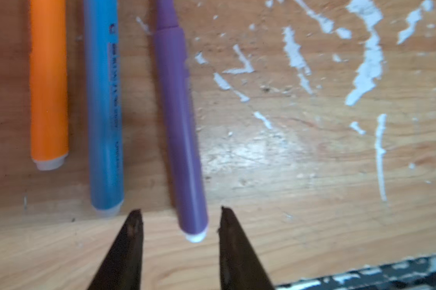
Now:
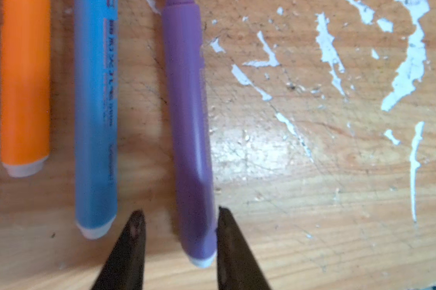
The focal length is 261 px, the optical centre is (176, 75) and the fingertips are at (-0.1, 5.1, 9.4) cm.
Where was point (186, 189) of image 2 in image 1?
[180, 180]
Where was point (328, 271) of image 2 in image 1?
[309, 247]
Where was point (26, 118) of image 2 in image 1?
[50, 123]
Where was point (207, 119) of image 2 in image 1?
[195, 120]
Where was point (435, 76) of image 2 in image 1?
[392, 74]
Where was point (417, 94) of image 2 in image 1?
[377, 90]
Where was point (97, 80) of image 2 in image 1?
[104, 92]
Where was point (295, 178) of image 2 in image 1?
[274, 166]
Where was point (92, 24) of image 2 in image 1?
[99, 48]
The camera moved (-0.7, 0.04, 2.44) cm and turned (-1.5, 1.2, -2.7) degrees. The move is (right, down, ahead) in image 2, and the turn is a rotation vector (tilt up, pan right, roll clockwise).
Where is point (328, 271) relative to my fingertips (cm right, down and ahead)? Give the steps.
Same point in image 1: (309, 247)
Lens distortion: small
Without the rotation = (309, 247) rotated by (1.5, -1.2, 2.7) degrees = (292, 241)
Shift in x = 292 - 328 = -36 px
Pixels from centre = 292 - 176 = 116 px
Depth = (focal length * move right - pixels from centre * move ahead) / shift = (261 * (-0.7) - 116 * 2.44) / (-36) = (-182.7 - 283.04) / (-36) = -465.74 / (-36) = 12.9 cm
Right of the camera: about 7.5 cm
Down from the camera: about 9.1 cm
From the fingertips = (right, down, depth) - fingertips = (7.5, 9.1, 12.9) - (-0.1, 5.1, 9.4) = (7.6, 4.0, 3.5) cm
Between the fingers? no
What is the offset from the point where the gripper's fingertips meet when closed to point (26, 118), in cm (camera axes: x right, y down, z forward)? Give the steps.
Same point in image 1: (50, 123)
Lens distortion: small
Without the rotation = (50, 123) rotated by (1.5, -1.2, 2.7) degrees = (42, 110)
Shift in x = 42 - 26 = 16 px
Pixels from centre = 42 - 176 = -134 px
Depth = (focal length * move right - pixels from centre * move ahead) / shift = (261 * (-0.7) - (-134) * 2.44) / 16 = (-182.7 - (-326.96)) / 16 = 144.26 / 16 = 9.0 cm
Right of the camera = (x - centre x) * depth / focal length = (26 - 176) * 9.0 / 261 = -5.2 cm
Down from the camera = (y - centre y) * depth / focal length = (118 - 75) * 9.0 / 261 = 1.5 cm
From the fingertips = (right, down, depth) - fingertips = (-5.2, 1.5, 9.0) - (-0.1, 5.1, 9.4) = (-5.1, -3.6, -0.4) cm
Between the fingers? no
